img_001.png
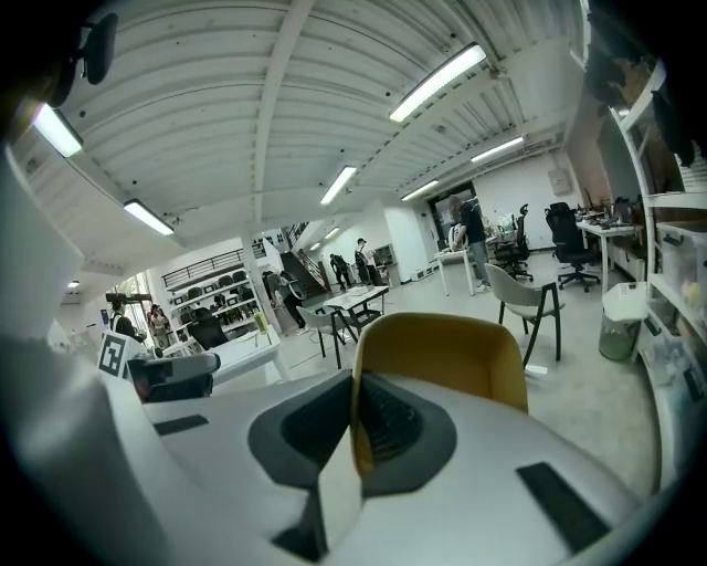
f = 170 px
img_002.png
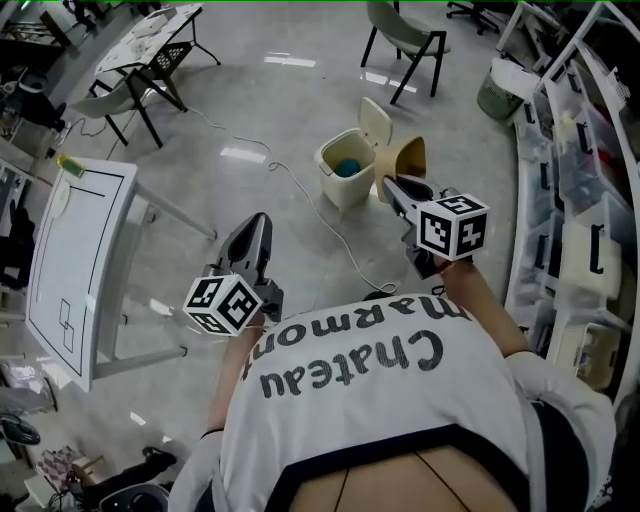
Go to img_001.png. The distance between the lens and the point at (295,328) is 12.5 ft.
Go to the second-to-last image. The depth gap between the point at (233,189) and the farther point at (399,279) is 9.1 ft.
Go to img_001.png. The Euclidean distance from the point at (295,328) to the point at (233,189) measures 10.4 ft.
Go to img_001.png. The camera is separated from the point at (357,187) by 11.3 ft.
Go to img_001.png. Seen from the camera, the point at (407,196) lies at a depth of 14.2 ft.
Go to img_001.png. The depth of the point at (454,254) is 8.1 ft.
